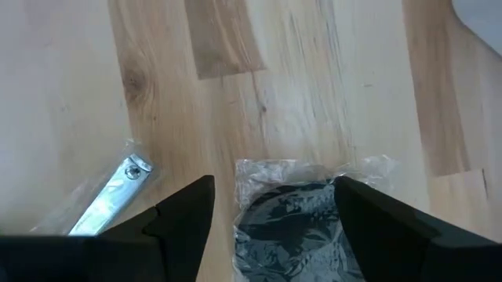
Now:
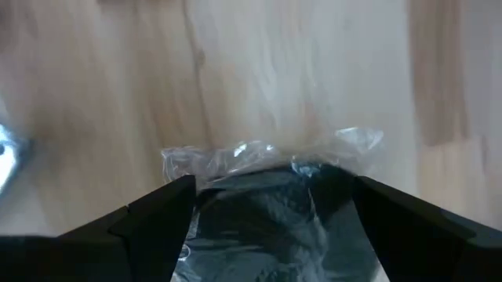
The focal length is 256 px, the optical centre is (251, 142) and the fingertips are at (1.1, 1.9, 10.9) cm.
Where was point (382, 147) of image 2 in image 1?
[398, 172]
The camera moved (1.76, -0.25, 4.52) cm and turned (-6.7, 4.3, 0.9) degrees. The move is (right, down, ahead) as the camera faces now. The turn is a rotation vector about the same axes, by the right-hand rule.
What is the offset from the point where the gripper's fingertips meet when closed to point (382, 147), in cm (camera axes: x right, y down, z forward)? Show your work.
Same point in image 1: (398, 172)
Lens distortion: small
Without the rotation = (398, 172) rotated by (6.7, -4.3, -0.9) degrees = (373, 139)
Disparity in x = 373 − 382 = -9 px, too small to triangulate
Depth ≈ 12.9 cm
Right of the camera = (x − centre x) × depth / focal length = (382 − 251) × 12.9 / 256 = 6.6 cm
Down from the camera = (y − centre y) × depth / focal length = (147 − 142) × 12.9 / 256 = 0.3 cm
From the fingertips = (right, down, depth) − fingertips = (6.6, 0.3, 12.9) − (1.1, 1.9, 10.9) = (5.5, -1.6, 2.0) cm
Between the fingers? no
